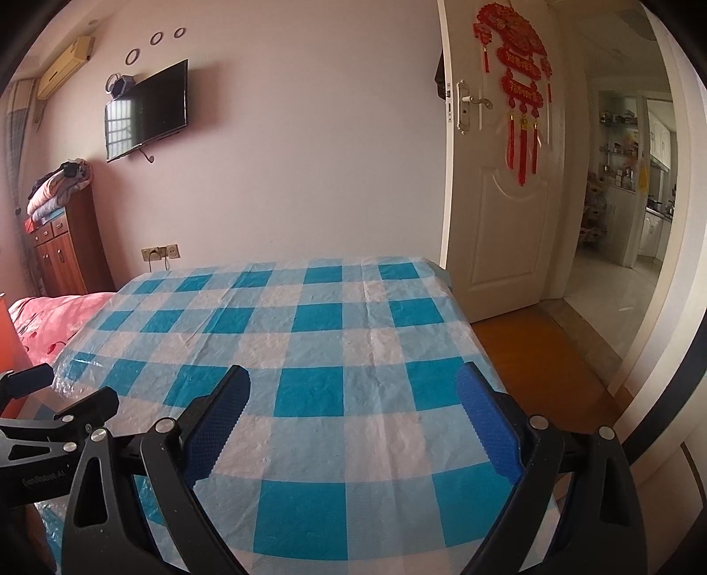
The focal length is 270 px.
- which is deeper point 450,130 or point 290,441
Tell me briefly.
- point 450,130
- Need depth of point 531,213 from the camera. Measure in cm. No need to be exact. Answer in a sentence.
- It's about 108 cm away.
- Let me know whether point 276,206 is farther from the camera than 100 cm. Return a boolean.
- True
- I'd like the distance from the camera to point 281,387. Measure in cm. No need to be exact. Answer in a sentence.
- It's 22 cm away.
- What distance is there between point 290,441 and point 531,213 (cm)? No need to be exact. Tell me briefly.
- Close to 136 cm.
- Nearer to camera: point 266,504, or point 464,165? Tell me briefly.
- Point 266,504.
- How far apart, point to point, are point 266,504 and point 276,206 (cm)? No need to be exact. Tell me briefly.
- Roughly 140 cm.
